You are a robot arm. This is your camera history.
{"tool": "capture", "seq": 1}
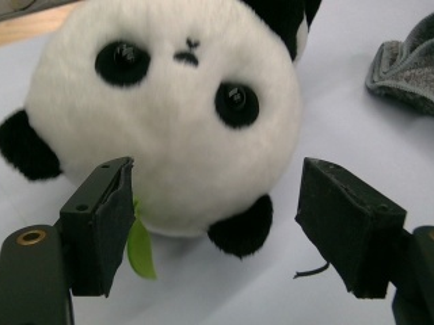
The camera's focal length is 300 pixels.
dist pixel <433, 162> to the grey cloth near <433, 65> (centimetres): 8
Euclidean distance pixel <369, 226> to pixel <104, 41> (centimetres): 12
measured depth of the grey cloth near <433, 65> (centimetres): 25
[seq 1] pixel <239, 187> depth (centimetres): 13
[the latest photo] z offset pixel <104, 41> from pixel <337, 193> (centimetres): 4
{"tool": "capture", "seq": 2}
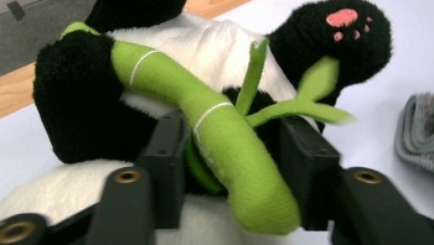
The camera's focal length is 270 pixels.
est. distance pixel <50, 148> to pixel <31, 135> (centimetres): 2
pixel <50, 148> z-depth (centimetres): 20
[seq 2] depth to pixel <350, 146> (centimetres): 22
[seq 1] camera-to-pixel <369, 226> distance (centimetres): 7
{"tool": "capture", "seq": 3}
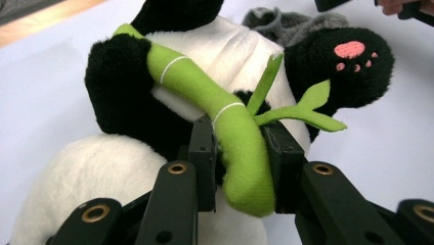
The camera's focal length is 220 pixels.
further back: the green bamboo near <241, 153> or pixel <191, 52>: pixel <191, 52>
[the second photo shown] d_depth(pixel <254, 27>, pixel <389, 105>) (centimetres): 4
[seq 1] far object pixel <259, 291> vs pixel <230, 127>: pixel <259, 291>
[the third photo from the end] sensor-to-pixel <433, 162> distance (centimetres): 25
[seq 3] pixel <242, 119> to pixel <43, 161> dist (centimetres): 21
